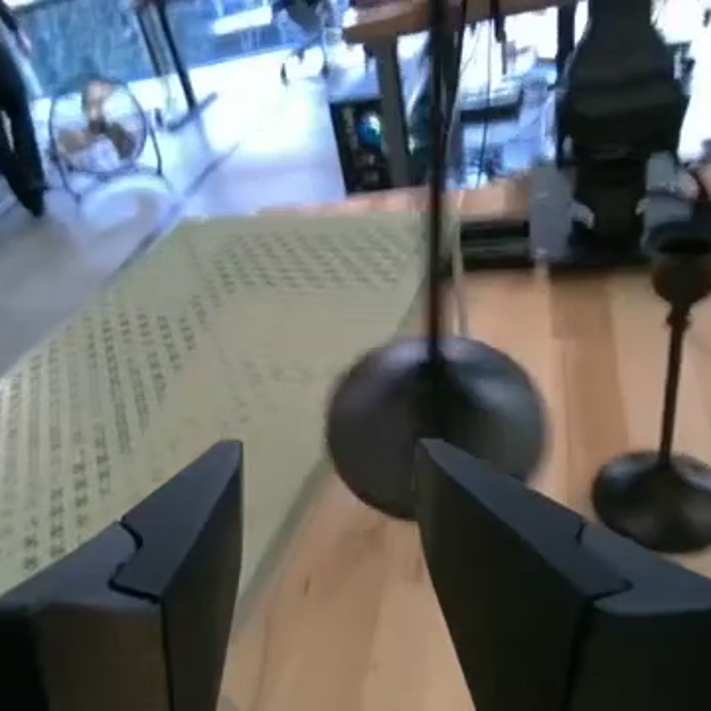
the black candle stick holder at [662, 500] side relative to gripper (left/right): Right.
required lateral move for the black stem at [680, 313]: Right.
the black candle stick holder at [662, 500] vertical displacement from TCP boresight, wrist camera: Down 13.4 cm.
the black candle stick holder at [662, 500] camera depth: 34.7 cm.
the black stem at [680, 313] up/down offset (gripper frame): Down 2.1 cm.
